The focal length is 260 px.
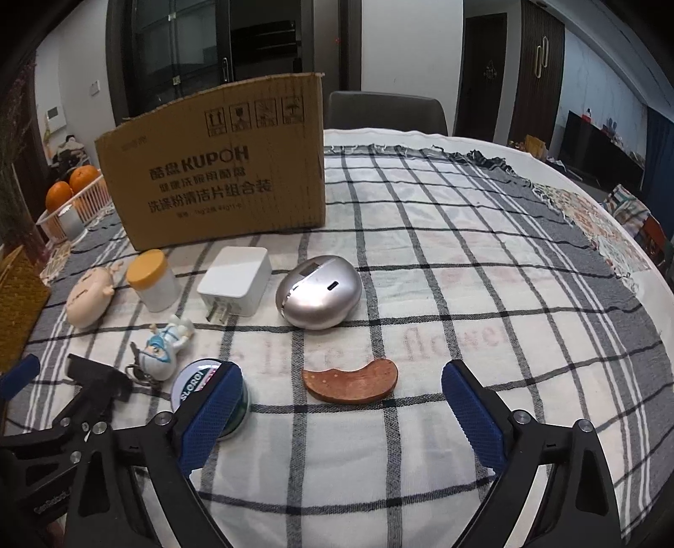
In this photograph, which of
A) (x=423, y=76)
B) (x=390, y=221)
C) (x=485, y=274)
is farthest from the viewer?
(x=423, y=76)

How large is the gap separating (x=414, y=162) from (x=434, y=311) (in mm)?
332

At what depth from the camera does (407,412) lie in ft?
0.441

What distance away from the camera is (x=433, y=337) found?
169mm

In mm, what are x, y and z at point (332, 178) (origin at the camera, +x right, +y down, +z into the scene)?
(-13, -158, 344)

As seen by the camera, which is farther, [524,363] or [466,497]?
[524,363]

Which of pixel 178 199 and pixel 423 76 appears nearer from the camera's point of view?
pixel 178 199

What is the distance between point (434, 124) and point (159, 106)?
162.2cm

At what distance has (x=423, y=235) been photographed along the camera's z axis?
24.8cm

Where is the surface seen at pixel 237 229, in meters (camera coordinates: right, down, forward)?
(-0.102, -0.060, 0.238)

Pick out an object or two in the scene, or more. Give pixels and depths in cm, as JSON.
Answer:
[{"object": "silver egg-shaped case", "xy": [320, 291], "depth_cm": 16.2}, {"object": "chair", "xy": [386, 114], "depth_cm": 61.6}]

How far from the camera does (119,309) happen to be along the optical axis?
184 mm

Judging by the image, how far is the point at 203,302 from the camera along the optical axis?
191 millimetres

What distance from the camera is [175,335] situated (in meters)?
0.150

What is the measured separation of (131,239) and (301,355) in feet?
0.793

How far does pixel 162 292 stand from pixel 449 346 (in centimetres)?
22.3

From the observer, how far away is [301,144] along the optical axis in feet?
0.605

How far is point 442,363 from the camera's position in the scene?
0.506 ft
